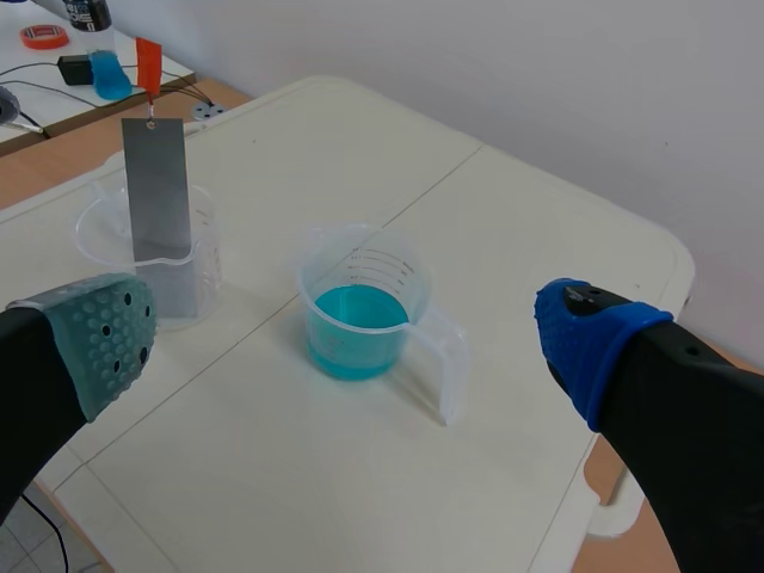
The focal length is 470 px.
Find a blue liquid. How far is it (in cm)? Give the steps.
Pixel: (110, 80)
Edges: (93, 80), (122, 70)
Apparent size = √((122 - 93)² + (80 - 70)²) = 31 px
Actual size ≈ 6.0 cm
Distance = focal length · actual size / apparent size = 470 · 6.0 / 31 = 91.0 cm
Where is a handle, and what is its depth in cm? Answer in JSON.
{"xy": [436, 331], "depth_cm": 29.9}
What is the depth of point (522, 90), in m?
0.653
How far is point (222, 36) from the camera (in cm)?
95.5
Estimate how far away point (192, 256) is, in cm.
32.1
